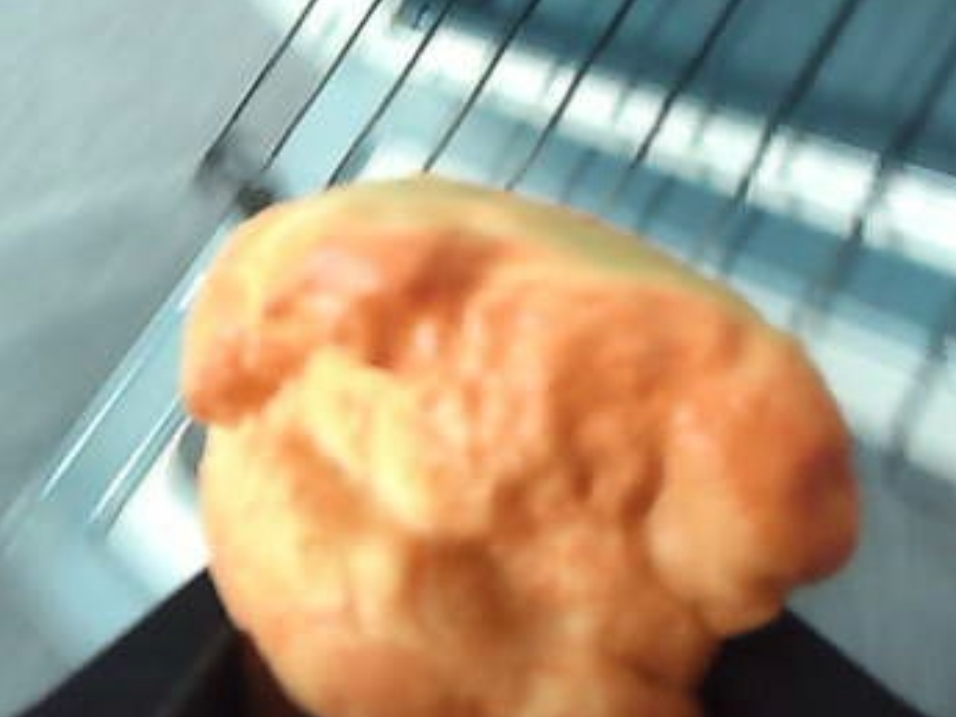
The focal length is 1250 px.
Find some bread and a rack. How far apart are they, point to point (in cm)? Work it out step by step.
Bread: pixel (508, 560), depth: about 8.2 cm
Rack: pixel (882, 12), depth: about 29.6 cm
Gap in the image plane: about 12.4 cm
Depth gap = 29.6 - 8.2 = 21.4 cm
Total distance = sqrt(gap in the image plane^2 + depth gap^2) = sqrt(12.4^2 + 21.4^2) = 24.7 cm
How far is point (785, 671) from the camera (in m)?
0.088
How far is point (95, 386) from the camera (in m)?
0.399
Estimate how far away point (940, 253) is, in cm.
25.1
